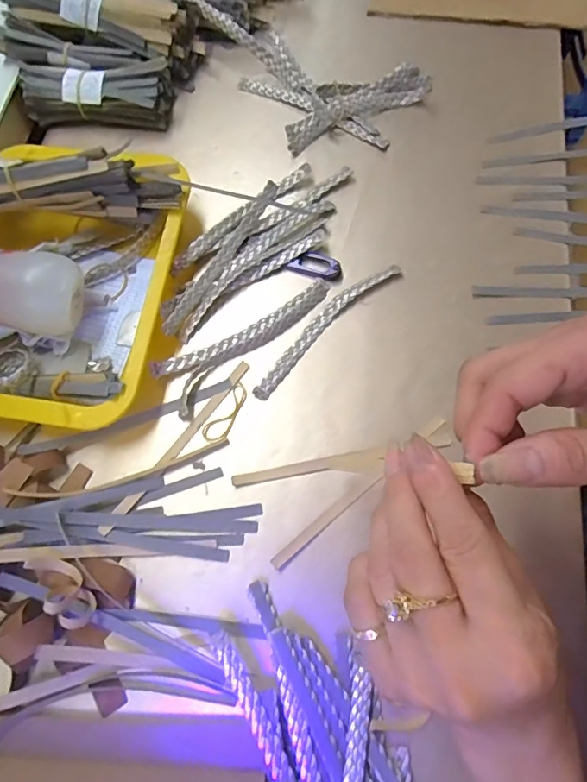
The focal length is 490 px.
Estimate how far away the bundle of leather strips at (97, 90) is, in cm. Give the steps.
Edges: (23, 100), (175, 93)
Actual span ≈ 15.5 cm
Span in pixels = √((175 − 23)² + (100 − 93)²) = 152 px
Depth = focal length × actual span ÷ span in pixels = 490 × 15.5 ÷ 152 = 50.0 cm
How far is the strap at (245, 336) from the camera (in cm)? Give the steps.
Edges: (155, 376), (330, 288)
Actual span ≈ 16.8 cm
Span in pixels = √((330 − 155)² + (376 − 288)²) = 196 px
Depth = focal length × actual span ÷ span in pixels = 490 × 16.8 ÷ 196 = 42.0 cm
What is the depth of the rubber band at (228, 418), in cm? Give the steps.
Edges: (246, 389), (205, 440)
Actual span ≈ 5.4 cm
Span in pixels = √((246 − 205)² + (440 − 389)²) = 65 px
Depth = focal length × actual span ÷ span in pixels = 490 × 5.4 ÷ 65 = 40.7 cm
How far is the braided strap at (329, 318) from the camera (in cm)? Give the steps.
Edges: (253, 395), (394, 265)
Actual span ≈ 16.5 cm
Span in pixels = √((394 − 253)² + (395 − 265)²) = 192 px
Depth = focal length × actual span ÷ span in pixels = 490 × 16.5 ÷ 192 = 42.1 cm
